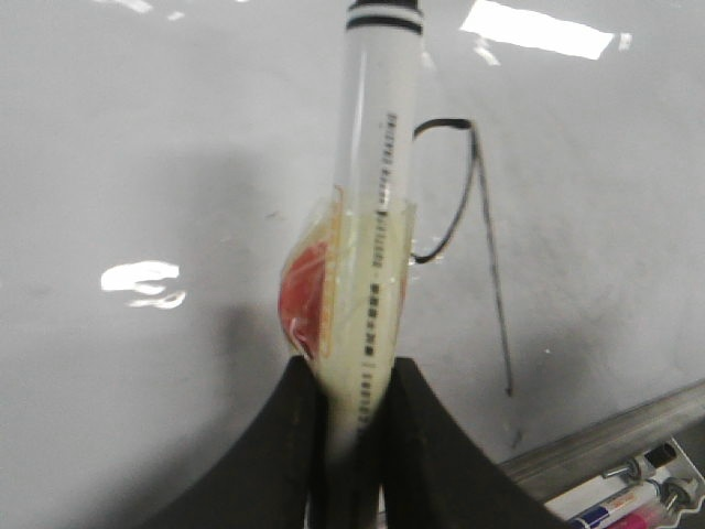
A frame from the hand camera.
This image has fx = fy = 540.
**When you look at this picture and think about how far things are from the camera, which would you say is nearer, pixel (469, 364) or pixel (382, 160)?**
pixel (382, 160)

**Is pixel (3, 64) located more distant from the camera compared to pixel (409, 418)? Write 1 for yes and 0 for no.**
1

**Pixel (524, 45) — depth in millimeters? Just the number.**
217

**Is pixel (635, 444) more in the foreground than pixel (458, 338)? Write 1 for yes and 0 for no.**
0

